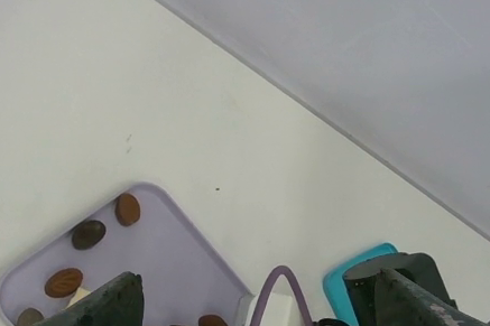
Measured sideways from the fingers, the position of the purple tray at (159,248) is 11.3 cm left.
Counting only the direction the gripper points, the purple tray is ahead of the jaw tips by 24.1 cm.
